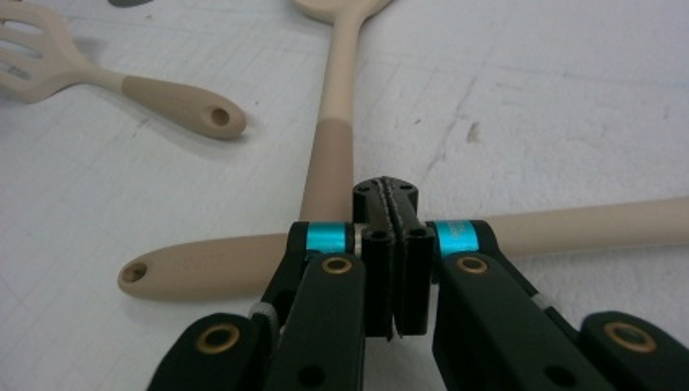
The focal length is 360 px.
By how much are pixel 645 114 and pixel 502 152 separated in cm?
5.1

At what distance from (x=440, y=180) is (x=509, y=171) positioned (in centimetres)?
2.5

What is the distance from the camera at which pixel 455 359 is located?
0.067 meters

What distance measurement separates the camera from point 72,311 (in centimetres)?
16.4

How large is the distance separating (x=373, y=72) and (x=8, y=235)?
0.761 feet

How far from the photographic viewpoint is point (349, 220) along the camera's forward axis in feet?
0.347

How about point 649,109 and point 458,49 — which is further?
point 458,49

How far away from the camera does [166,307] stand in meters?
0.149

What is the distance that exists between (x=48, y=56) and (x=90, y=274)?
0.711 ft

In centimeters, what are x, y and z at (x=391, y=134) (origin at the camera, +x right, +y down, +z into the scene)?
(2.1, -2.8, 16.0)

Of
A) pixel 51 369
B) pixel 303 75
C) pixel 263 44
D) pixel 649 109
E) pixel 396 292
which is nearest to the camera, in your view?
pixel 396 292

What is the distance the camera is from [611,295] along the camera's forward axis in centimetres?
10.3

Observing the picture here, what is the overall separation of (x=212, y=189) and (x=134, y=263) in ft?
0.156

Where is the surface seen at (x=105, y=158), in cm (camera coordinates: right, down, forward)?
(-14.9, -2.3, 21.9)

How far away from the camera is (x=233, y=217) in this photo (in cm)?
16.3

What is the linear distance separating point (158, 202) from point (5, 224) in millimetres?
116

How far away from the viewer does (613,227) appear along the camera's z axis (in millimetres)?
103

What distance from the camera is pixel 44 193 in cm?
22.0

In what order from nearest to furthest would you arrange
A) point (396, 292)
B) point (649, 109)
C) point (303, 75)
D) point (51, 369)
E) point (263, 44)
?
point (396, 292) → point (649, 109) → point (51, 369) → point (303, 75) → point (263, 44)

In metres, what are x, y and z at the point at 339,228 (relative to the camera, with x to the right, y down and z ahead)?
(-0.001, 0.008, 0.083)

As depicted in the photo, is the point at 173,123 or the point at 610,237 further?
the point at 173,123

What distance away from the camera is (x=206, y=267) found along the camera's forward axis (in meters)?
0.133

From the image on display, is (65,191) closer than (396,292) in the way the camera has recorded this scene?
No
